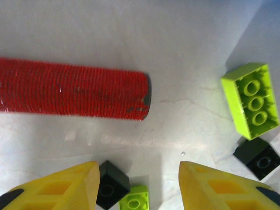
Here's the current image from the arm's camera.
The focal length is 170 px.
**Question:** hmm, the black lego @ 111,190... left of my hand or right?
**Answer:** left

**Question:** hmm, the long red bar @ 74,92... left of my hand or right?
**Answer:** left

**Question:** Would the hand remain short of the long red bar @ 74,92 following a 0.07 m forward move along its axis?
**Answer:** no

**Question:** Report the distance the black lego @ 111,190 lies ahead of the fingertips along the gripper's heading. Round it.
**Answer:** roughly 4 cm

